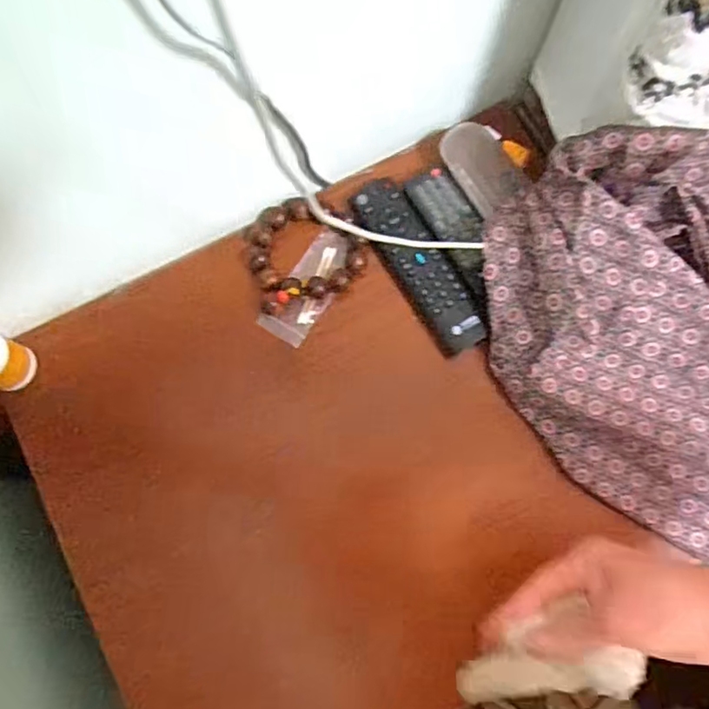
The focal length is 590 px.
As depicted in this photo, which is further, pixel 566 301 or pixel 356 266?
pixel 356 266

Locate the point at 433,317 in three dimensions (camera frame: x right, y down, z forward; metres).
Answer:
(0.064, -0.030, 0.479)

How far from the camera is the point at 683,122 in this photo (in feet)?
1.35

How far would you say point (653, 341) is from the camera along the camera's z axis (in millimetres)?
438

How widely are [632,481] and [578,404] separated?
75 mm

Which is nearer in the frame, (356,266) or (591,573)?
(591,573)

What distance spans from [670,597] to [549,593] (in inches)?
2.65

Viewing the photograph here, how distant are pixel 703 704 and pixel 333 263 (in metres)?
0.72

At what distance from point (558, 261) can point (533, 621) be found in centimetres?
24.2

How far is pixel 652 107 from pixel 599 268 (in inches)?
4.34

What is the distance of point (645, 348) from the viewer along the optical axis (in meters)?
0.44

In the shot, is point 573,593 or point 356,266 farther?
point 356,266

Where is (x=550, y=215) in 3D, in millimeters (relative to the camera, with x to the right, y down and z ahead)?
(143, -101, 431)

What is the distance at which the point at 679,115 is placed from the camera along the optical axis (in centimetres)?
40.8

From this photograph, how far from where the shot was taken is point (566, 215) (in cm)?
42.1

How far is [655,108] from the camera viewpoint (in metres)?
0.40

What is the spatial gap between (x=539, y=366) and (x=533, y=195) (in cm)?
12.8

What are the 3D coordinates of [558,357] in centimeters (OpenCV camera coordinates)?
(15.4, 0.2, 44.6)

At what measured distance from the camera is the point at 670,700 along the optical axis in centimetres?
75.9

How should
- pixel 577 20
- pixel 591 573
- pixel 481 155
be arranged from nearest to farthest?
pixel 591 573 → pixel 577 20 → pixel 481 155

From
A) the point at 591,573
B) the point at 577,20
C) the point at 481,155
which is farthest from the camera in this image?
the point at 481,155

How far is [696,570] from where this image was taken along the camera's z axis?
0.34m

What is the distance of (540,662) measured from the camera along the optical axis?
368 millimetres
